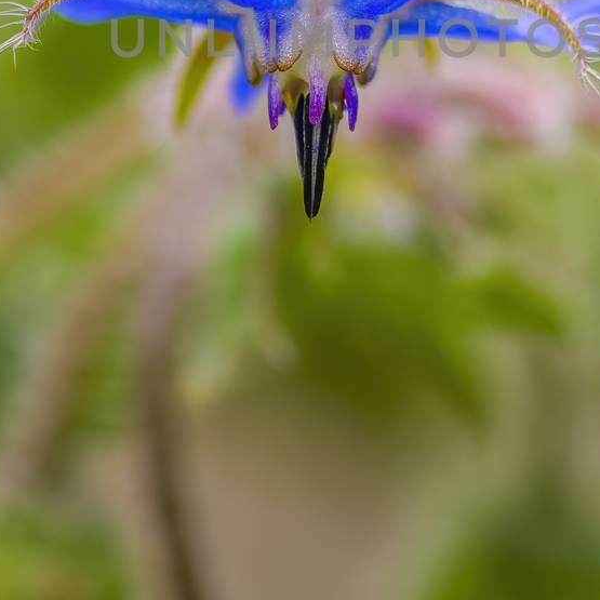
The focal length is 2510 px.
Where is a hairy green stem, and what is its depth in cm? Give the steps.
Position in the image: (66, 368)
Edges: (9, 487), (130, 236)
Apparent size = √((130 − 9)² + (487 − 236)²) = 279 px
Actual size ≈ 1.2 cm
Depth = focal length × actual size ÷ apparent size = 2510 × 1.2 ÷ 279 = 10.8 cm
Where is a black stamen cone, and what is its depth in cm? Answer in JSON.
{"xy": [312, 152], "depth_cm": 8.6}
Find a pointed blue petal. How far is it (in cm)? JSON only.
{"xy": [581, 9], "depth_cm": 8.4}
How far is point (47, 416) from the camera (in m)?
0.112
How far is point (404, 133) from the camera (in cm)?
10.4
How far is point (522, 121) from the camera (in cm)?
10.1
